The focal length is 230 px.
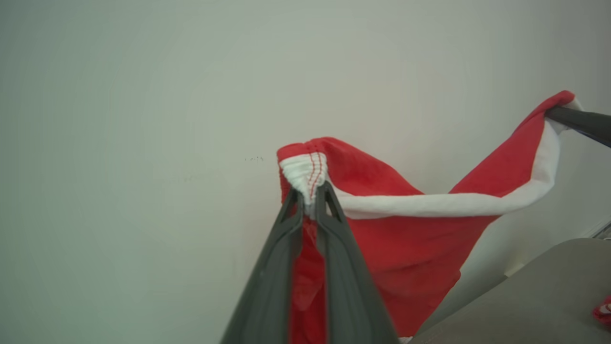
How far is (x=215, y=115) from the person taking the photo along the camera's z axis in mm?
206

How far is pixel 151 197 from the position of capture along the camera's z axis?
20.0 centimetres

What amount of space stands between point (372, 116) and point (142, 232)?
267mm

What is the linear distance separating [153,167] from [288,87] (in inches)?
5.55

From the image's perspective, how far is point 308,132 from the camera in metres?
0.247

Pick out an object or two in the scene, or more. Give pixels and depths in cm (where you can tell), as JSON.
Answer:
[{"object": "red garment", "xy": [405, 249]}, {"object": "plain pale wall", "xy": [143, 144], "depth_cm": 18.9}, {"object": "grey table", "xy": [539, 296]}]

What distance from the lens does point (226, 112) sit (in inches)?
8.25

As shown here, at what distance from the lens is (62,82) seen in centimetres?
15.8

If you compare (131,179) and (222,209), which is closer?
(131,179)

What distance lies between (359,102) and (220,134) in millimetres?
155

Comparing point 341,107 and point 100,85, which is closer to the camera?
point 100,85

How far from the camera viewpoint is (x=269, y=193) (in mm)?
245

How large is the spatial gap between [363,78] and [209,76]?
6.36 inches

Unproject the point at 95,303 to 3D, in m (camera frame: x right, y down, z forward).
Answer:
(-0.190, 0.125, 0.199)

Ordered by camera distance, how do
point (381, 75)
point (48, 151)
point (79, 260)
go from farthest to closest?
point (381, 75)
point (79, 260)
point (48, 151)

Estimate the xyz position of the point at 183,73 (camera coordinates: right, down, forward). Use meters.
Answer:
(-0.100, -0.076, 0.189)

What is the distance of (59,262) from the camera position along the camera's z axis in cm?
18.1

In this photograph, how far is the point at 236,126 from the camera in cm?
21.6
